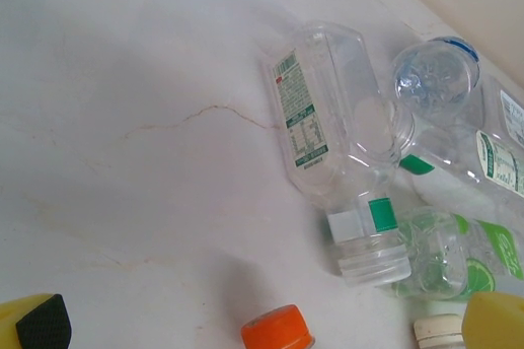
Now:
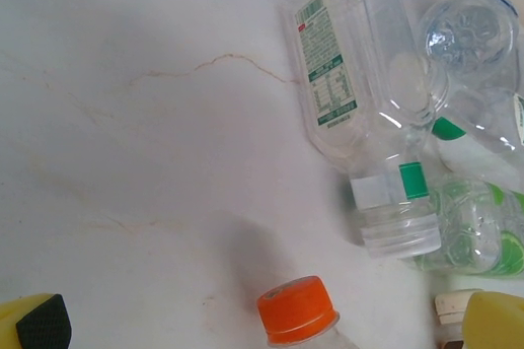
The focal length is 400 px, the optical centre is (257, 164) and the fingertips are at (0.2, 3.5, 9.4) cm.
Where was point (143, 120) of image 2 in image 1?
[137, 168]
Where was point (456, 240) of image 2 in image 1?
[425, 268]
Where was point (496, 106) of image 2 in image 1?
[461, 142]
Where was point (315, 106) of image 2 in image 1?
[293, 149]
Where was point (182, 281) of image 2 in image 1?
[173, 313]
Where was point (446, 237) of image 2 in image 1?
[418, 266]
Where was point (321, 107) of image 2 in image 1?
[298, 150]
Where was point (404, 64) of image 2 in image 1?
[369, 110]
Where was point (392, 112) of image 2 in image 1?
[359, 154]
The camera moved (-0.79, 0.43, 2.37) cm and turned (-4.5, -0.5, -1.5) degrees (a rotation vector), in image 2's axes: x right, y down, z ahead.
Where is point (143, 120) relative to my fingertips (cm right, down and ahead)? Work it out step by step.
Match in image 1: (137, 168)
Lens distortion: small
Corrected for the turn = (137, 168) rotated by (4.5, 0.5, 1.5) degrees = (141, 133)
Disparity in y = 133 − 120 = 13 px
Pixels from centre = 133 − 164 = -31 px
Depth = (focal length × move down − pixels from centre × move ahead) / disparity = (400 × 0.43 − (-31) × 2.37) / 13 = (172 − (-73.47)) / 13 = 245.47 / 13 = 18.9 cm
Right of the camera = (x − centre x) × depth / focal length = (143 − 257) × 18.9 / 400 = -5.4 cm
Down from the camera = (y − centre y) × depth / focal length = (120 − 164) × 18.9 / 400 = -2.1 cm
From the fingertips = (right, down, depth) − fingertips = (-5.4, -2.1, 18.9) − (0.2, 3.5, 9.4) = (-5.6, -5.6, 9.5) cm
Is that point where the fingertips would close? no
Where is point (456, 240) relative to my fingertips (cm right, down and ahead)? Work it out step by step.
Match in image 1: (425, 268)
Lens distortion: small
Corrected for the turn = (425, 268) rotated by (4.5, 0.5, 1.5) degrees = (424, 240)
Disparity in x = 424 − 456 = -32 px
Pixels from centre = 424 − 257 = 167 px
Depth = (focal length × move right − pixels from centre × move ahead) / disparity = (400 × (-0.79) − 167 × 2.37) / (-32) = (-316 − 395.79) / (-32) = -711.79 / (-32) = 22.2 cm
Right of the camera = (x − centre x) × depth / focal length = (456 − 257) × 22.2 / 400 = 11.0 cm
Down from the camera = (y − centre y) × depth / focal length = (240 − 164) × 22.2 / 400 = 4.2 cm
From the fingertips = (right, down, depth) − fingertips = (11.0, 4.2, 22.2) − (0.2, 3.5, 9.4) = (10.8, 0.7, 12.8) cm
Is that point where the fingertips would close? no
